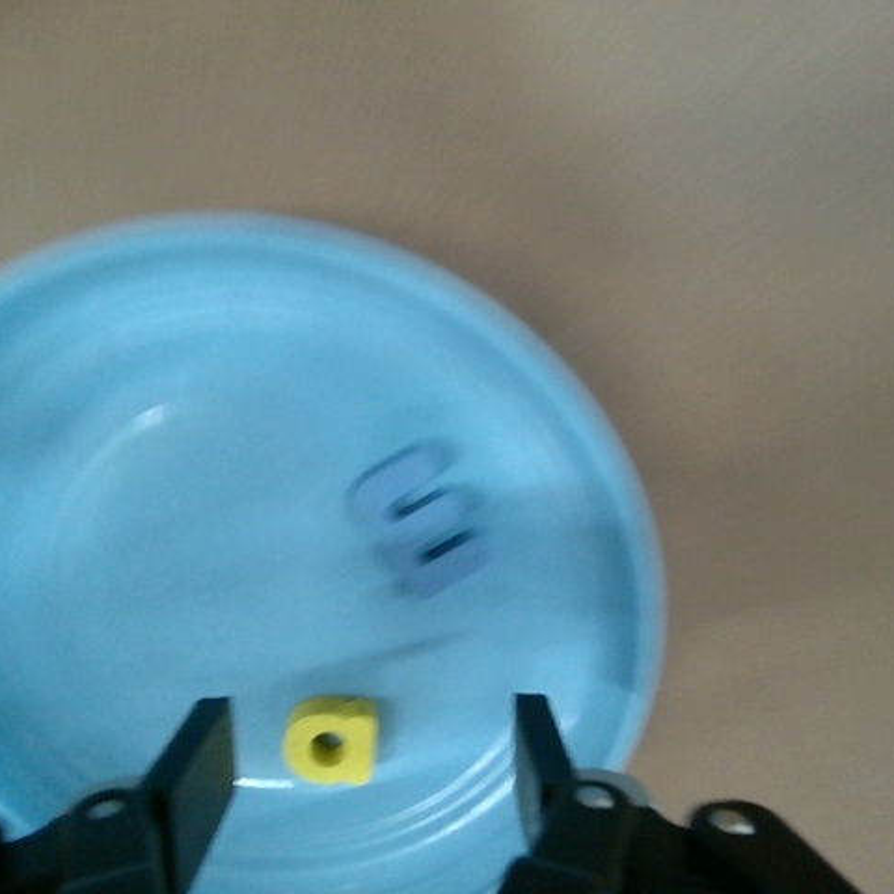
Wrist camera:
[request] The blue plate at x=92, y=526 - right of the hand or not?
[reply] no
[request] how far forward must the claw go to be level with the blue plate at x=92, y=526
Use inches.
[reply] 0.9 in
